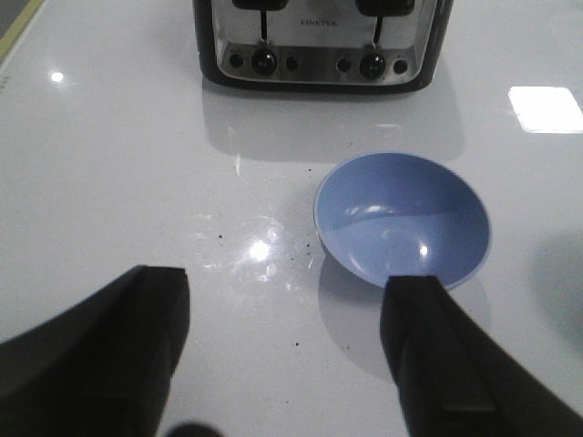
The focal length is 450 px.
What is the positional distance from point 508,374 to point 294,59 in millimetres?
437

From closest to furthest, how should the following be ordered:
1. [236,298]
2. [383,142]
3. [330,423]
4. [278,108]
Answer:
[330,423] < [236,298] < [383,142] < [278,108]

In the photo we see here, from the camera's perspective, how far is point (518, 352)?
0.336 m

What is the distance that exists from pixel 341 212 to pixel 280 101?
179 mm

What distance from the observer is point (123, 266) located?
1.234 ft

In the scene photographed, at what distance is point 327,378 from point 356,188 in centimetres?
16.0

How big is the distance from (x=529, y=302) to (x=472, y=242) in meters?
0.073

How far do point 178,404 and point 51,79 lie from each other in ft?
1.341

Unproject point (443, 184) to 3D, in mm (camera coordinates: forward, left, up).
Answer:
(383, -129, 12)

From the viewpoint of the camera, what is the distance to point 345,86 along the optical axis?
0.489m

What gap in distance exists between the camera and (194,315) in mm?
350

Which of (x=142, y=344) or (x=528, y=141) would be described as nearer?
(x=142, y=344)

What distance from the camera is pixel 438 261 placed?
37.3 centimetres

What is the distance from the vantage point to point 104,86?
0.520 metres

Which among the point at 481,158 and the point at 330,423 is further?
the point at 481,158

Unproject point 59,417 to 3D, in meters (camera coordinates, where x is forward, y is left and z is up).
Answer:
(0.069, 0.036, -0.034)

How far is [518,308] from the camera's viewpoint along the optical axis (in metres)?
0.359

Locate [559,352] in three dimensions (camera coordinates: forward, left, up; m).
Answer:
(0.336, -0.200, -0.116)

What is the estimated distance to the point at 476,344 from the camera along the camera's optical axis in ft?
0.280

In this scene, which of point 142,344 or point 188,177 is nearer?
point 142,344

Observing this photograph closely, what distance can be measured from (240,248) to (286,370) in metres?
0.110

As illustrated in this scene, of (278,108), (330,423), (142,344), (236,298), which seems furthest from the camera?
(278,108)

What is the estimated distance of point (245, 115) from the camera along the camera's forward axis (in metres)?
0.496
